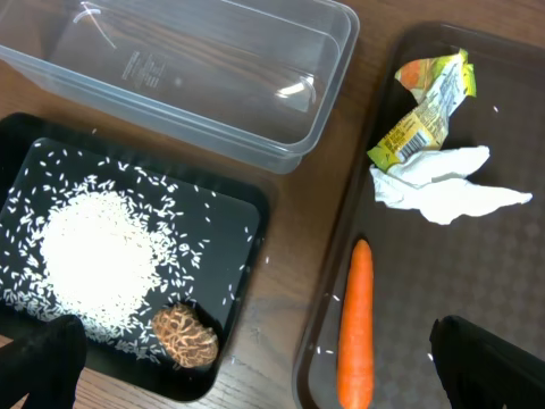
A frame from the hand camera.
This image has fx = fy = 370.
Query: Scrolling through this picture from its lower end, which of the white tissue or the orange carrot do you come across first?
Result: the orange carrot
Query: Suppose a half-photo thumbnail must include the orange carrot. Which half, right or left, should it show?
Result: right
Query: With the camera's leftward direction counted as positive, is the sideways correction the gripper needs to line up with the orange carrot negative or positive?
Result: negative
